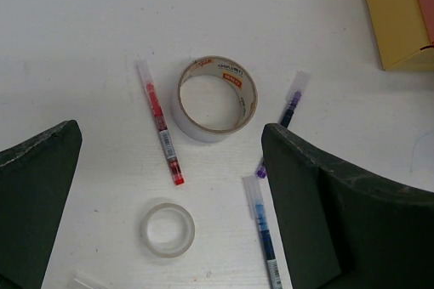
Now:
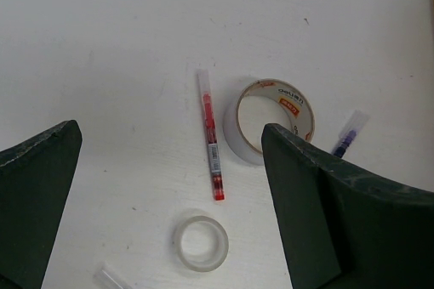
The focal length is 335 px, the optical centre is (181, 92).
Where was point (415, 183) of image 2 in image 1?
[363, 129]
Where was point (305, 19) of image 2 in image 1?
out of view
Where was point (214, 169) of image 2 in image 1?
[169, 155]
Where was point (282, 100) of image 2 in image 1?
[224, 75]
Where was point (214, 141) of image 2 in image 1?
[165, 128]
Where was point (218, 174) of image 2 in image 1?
[174, 159]
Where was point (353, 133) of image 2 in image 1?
[298, 93]
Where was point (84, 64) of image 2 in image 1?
[19, 76]
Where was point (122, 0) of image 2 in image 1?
[47, 5]
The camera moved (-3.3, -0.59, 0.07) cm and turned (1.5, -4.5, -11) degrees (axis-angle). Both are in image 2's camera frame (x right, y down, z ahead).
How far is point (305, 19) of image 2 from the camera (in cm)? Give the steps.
Match in image 1: out of view, so can't triangulate
Depth ≈ 43.0 cm
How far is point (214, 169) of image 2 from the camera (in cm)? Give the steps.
Match in image 1: (169, 155)
Lens distortion: small
Without the rotation = (169, 155) rotated by (-1.5, 4.5, 11) degrees = (182, 163)
Parallax in x = 182 − 214 = -32 px
Pixels from centre = 182 − 181 = 1 px
Depth = (focal length × move right − pixels from centre × move ahead) / parallax = (335 × (-3.3) − 1 × 0.07) / (-32) = (-1105.5 − 0.07) / (-32) = -1105.57 / (-32) = 34.5 cm
